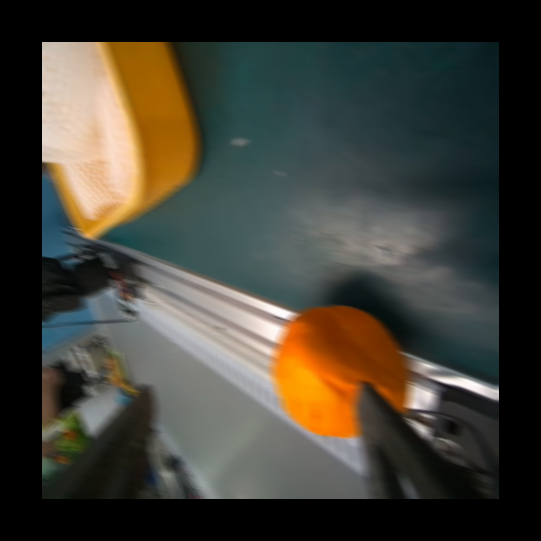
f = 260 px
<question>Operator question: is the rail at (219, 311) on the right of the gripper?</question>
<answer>Nope</answer>
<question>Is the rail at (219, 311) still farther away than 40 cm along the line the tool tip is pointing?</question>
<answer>Nope</answer>
